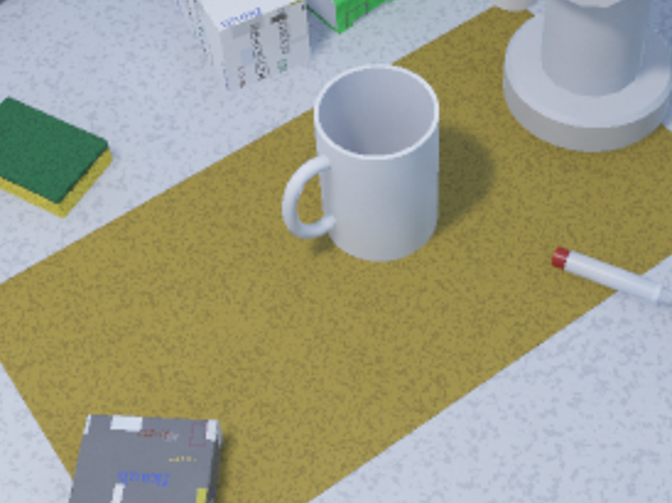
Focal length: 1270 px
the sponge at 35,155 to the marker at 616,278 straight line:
42.2 cm
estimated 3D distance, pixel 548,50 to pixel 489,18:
11.6 cm
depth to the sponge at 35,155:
92.6 cm
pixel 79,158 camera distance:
92.2 cm
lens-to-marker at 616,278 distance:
85.3 cm
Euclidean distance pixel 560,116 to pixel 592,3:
11.2 cm
